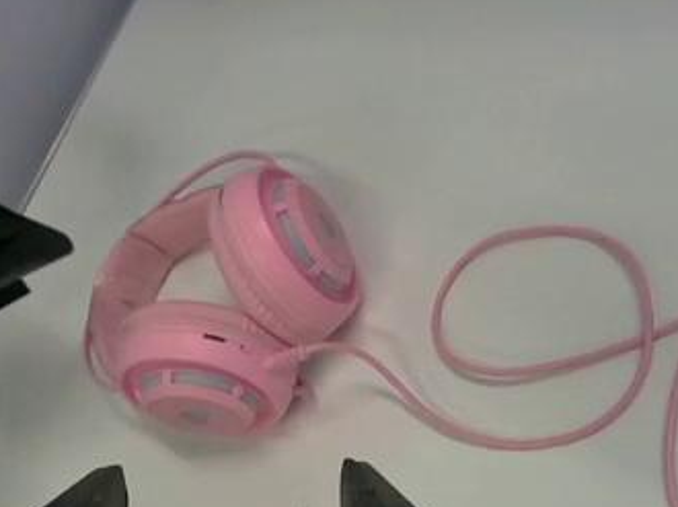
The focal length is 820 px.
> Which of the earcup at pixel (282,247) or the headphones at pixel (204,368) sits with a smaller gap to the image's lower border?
the headphones
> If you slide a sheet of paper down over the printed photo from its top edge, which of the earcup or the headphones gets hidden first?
the earcup
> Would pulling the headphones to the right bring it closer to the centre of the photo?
yes
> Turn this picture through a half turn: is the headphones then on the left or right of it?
right
